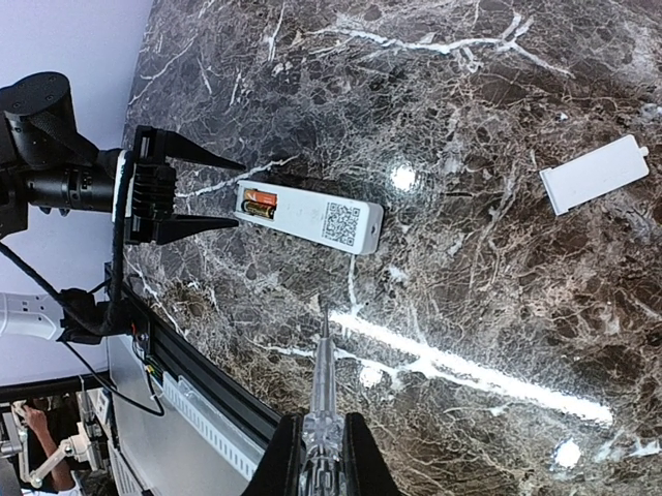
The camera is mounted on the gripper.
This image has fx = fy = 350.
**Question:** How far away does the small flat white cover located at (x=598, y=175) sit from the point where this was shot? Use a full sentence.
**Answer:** The small flat white cover located at (x=598, y=175) has a depth from the camera of 14.8 cm.

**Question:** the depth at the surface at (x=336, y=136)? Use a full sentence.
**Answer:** The surface at (x=336, y=136) appears at a camera distance of 26.8 cm.

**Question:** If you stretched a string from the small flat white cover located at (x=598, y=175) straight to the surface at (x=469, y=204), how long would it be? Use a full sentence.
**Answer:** The distance separating the small flat white cover located at (x=598, y=175) and the surface at (x=469, y=204) is roughly 8.1 cm.

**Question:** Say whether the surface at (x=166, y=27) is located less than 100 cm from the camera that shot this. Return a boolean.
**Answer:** true

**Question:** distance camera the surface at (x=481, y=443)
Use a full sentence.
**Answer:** Relative to the camera, the surface at (x=481, y=443) sits at a depth of 19.2 cm.

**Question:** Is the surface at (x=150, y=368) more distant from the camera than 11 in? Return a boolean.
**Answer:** true

